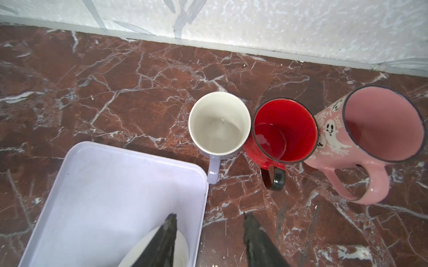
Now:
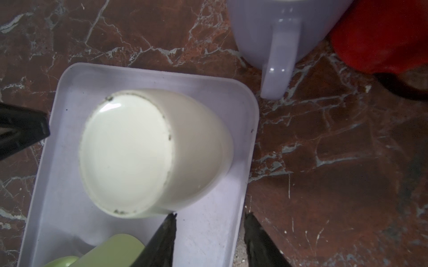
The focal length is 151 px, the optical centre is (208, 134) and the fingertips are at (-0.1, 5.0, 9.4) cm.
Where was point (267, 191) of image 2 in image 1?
[214, 232]
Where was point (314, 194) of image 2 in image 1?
[238, 232]
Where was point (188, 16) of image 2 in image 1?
[170, 119]
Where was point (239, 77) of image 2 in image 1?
[199, 161]
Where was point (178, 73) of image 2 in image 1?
[162, 157]
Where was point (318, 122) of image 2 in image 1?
[240, 189]
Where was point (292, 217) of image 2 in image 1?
[227, 247]
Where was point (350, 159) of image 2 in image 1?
[254, 210]
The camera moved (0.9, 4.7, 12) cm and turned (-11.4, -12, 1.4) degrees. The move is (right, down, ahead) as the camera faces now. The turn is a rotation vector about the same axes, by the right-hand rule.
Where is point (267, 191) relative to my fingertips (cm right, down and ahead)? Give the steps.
Match in image 1: (214, 232)
Lens distortion: small
With the camera's turn undone = (214, 232) rotated by (11.4, 12, -1.4) degrees = (246, 195)
Shift in x = 246 − 267 = -21 px
Pixels from centre = 246 − 208 = 38 px
Depth = (focal length × move right − pixels from centre × move ahead) ÷ shift = (151 × 0.9 − 38 × 12) ÷ (-21) = (135.9 − 456) ÷ (-21) = -320.1 ÷ (-21) = 15.2 cm
Right of the camera ≈ 6.0 cm
Down from the camera ≈ 5.4 cm
From the fingertips = (right, down, depth) − fingertips = (6.0, 5.4, 15.2) − (-0.1, 5.0, 9.4) = (6.1, 0.4, 5.8) cm
Between the fingers? no
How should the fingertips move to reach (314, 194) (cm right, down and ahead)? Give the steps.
Match in image 1: (238, 232)
Lens distortion: small
With the camera's turn undone = (238, 232) rotated by (11.4, 12, -1.4) degrees = (270, 197)
Shift in x = 270 − 314 = -44 px
Pixels from centre = 270 − 208 = 62 px
Depth = (focal length × move right − pixels from centre × move ahead) ÷ shift = (151 × 0.9 − 62 × 12) ÷ (-44) = (135.9 − 744) ÷ (-44) = -608.1 ÷ (-44) = 13.8 cm
Right of the camera ≈ 9.7 cm
Down from the camera ≈ 5.2 cm
From the fingertips = (right, down, depth) − fingertips = (9.7, 5.2, 13.8) − (-0.1, 5.0, 9.4) = (9.8, 0.2, 4.4) cm
Between the fingers? no
